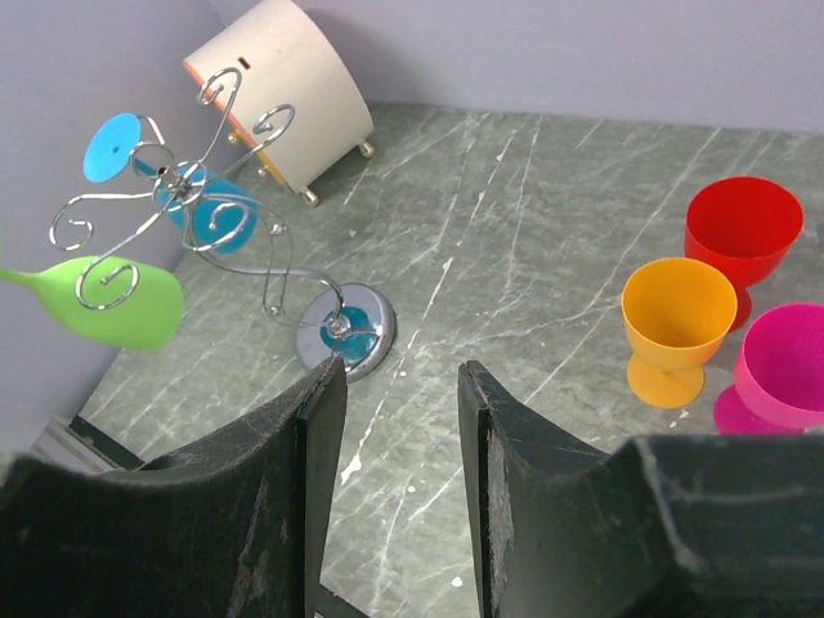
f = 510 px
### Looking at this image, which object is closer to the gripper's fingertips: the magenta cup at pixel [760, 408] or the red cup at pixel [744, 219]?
the magenta cup

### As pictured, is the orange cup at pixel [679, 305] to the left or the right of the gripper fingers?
right

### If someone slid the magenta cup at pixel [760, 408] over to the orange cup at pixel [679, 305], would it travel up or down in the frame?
up

